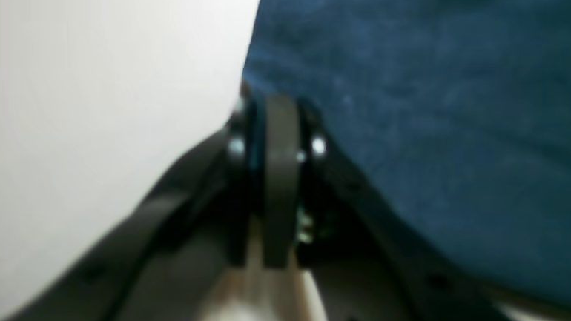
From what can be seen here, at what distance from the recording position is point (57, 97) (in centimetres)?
14.6

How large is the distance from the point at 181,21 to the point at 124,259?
0.354 ft

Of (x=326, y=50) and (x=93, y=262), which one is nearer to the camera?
(x=93, y=262)

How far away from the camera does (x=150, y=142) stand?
149 mm

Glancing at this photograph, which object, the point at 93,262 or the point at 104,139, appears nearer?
the point at 93,262

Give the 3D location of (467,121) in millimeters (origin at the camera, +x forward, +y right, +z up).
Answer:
(158, 70, 15)

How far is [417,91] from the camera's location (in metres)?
0.157

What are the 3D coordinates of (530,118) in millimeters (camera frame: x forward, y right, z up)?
(159, 94, 16)

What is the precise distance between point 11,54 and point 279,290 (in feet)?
0.444

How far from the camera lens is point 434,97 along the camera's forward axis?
15.7 centimetres

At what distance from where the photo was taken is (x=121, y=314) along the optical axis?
0.056 m

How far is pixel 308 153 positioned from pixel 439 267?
0.042 m

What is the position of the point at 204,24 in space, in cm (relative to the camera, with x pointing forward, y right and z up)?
(14.7, -3.0, 5.1)

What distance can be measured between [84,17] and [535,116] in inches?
6.89

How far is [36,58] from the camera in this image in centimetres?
14.5

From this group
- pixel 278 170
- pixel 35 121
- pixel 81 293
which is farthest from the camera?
pixel 35 121

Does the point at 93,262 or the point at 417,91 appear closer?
the point at 93,262

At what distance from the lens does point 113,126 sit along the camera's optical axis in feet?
0.485

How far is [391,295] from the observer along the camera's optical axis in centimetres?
6.7

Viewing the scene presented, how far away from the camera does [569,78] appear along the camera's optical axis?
0.158 m

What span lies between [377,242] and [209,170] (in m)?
0.040

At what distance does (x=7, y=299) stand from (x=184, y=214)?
12.1cm

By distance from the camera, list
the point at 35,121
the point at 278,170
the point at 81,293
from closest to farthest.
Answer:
the point at 81,293 < the point at 278,170 < the point at 35,121
